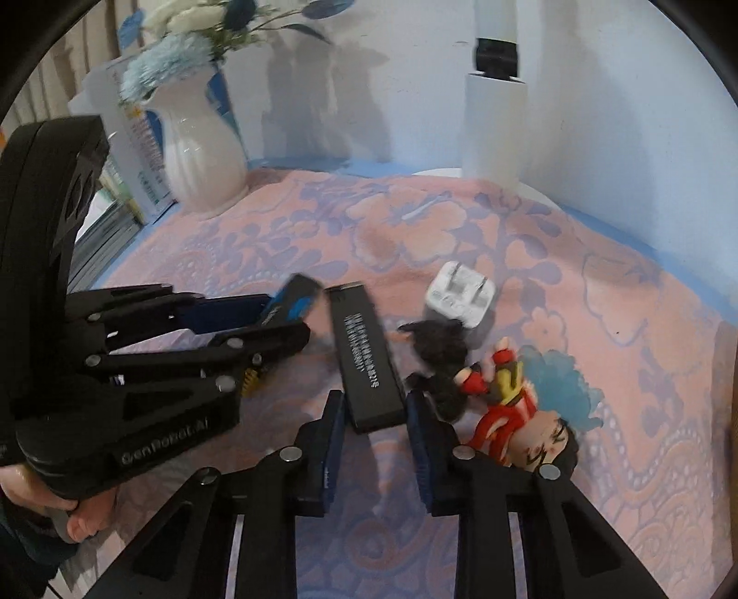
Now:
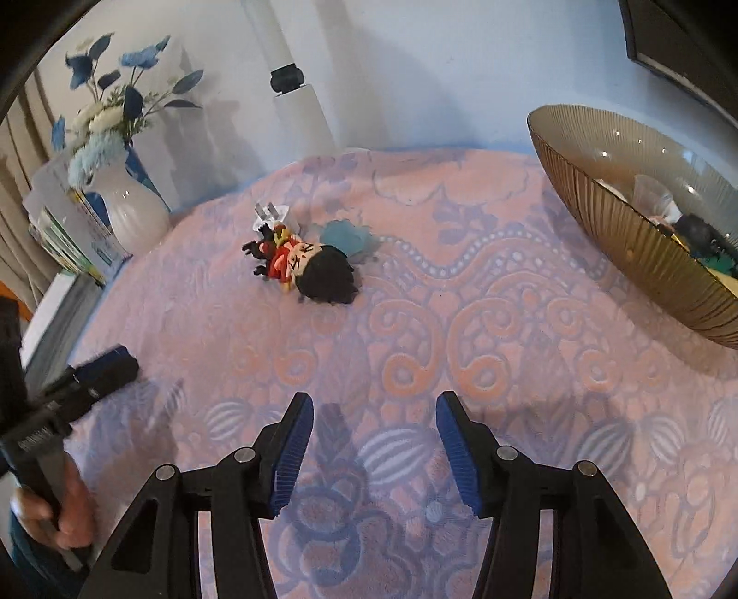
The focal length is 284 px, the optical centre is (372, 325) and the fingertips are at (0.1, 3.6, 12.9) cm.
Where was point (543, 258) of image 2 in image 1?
[698, 475]
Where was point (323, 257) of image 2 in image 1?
[560, 456]
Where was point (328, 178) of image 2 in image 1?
[521, 235]
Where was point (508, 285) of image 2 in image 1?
[672, 508]
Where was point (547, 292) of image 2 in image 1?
[688, 519]
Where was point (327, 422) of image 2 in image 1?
out of view
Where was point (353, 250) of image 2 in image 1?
[575, 425]
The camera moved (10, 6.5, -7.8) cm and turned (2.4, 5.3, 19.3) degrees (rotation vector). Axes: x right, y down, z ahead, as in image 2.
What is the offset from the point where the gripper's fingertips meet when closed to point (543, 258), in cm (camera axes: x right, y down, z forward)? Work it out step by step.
Match in image 1: (698, 475)
Lens distortion: too large to triangulate
Depth ≈ 15.1 cm
Right of the camera ≈ 10.7 cm
Down from the camera ≈ -4.2 cm
From the fingertips = (right, down, depth) - fingertips = (10.7, -4.2, 15.1) - (0.1, 3.6, 12.9) = (10.6, -7.8, 2.2) cm
If I closed now, would that point be between the fingertips? no
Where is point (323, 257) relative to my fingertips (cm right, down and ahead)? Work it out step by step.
Match in image 1: (560, 456)
Lens distortion: too large to triangulate
Depth ≈ 15.5 cm
Right of the camera = (x - centre x) * depth / focal length = (323 - 372) * 15.5 / 284 = -2.7 cm
Down from the camera = (y - centre y) * depth / focal length = (257 - 325) * 15.5 / 284 = -3.7 cm
From the fingertips = (right, down, depth) - fingertips = (-2.7, -3.7, 15.5) - (0.1, 3.6, 12.9) = (-2.8, -7.3, 2.6) cm
If I closed now, would that point be between the fingertips? no
